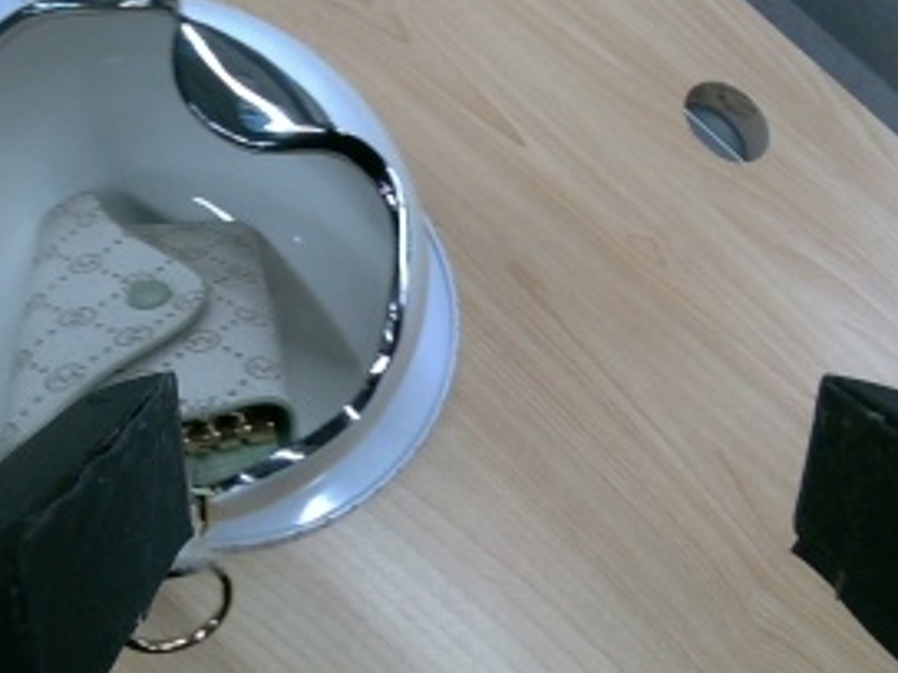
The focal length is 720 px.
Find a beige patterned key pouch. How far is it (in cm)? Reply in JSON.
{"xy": [150, 301], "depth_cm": 17.7}
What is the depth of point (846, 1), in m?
1.355
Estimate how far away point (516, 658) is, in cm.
24.8
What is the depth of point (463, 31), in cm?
33.9
